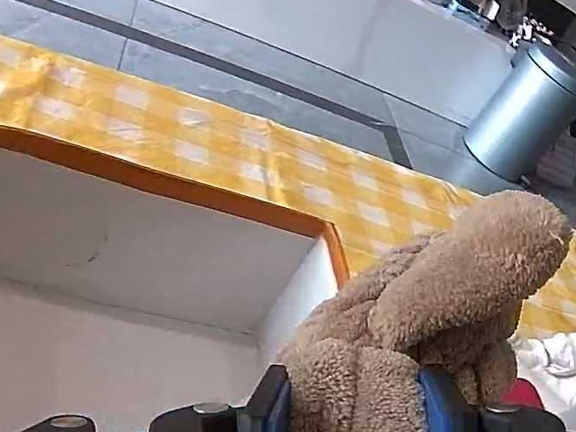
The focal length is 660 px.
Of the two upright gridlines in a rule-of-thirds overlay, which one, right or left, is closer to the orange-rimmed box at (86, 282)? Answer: Left.
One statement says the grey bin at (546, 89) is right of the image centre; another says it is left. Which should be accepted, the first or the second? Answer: The first.
